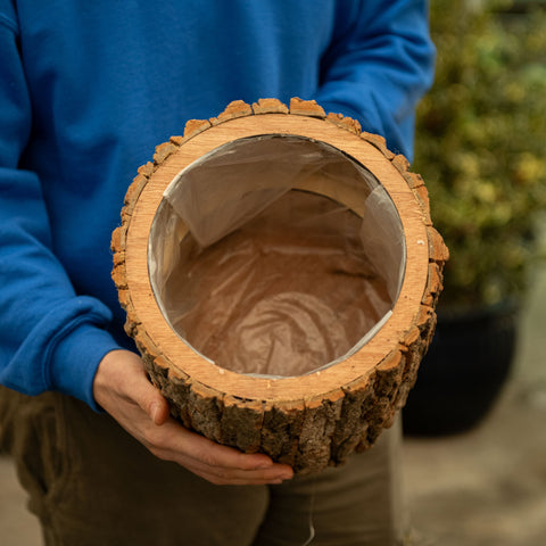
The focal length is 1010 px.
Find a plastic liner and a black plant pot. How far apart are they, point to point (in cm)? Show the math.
Plastic liner: pixel (275, 256), depth ≈ 87.3 cm
Black plant pot: pixel (462, 371), depth ≈ 144.1 cm
Offset across the image ≈ 31.0 cm
Depth offset = 144.1 - 87.3 = 56.8 cm
Distance = sqrt(offset across the image^2 + depth offset^2) = sqrt(31.0^2 + 56.8^2) = 64.7 cm
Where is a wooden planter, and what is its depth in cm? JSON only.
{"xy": [321, 393], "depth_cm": 65.1}
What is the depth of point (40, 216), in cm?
77.1
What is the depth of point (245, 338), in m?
0.854
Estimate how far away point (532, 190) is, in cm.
148.6
